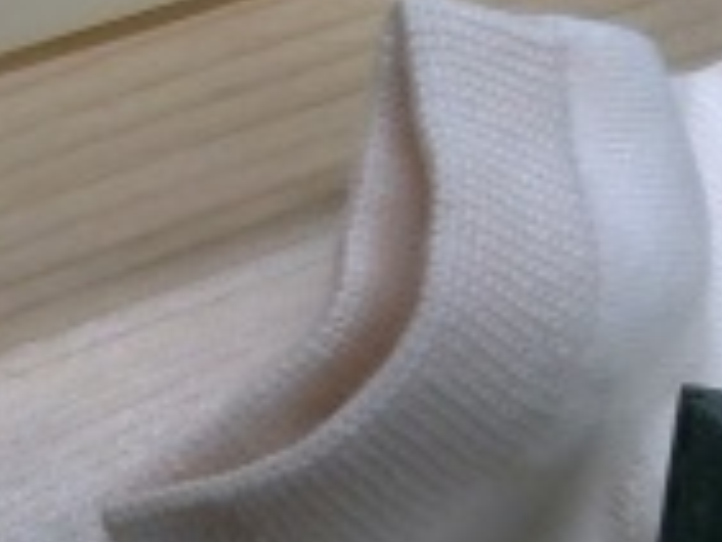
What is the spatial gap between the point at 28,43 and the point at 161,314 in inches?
1.74

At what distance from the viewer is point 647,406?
10.5 cm

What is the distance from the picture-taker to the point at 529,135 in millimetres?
96

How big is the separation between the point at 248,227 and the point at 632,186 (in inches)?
2.29

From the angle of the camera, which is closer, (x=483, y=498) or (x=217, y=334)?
(x=483, y=498)

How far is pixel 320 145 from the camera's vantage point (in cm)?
15.3

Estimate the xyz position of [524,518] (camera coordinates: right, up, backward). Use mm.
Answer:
(14, -21, -96)

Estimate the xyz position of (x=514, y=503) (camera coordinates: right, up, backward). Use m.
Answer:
(0.013, -0.020, -0.094)

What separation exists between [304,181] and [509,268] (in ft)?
0.209

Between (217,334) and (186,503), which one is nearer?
(186,503)

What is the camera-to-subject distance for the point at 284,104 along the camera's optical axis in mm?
156

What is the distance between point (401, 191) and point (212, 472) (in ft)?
0.100

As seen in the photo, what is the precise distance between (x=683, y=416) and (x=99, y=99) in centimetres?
9.1

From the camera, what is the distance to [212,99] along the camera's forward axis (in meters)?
0.155

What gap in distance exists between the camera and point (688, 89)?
14.7 cm

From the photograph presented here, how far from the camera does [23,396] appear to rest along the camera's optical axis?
12.3cm

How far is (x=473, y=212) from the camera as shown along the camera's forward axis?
0.091m

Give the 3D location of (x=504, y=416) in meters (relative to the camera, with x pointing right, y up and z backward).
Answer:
(0.011, -0.012, -0.088)

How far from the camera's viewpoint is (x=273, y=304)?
13.6cm
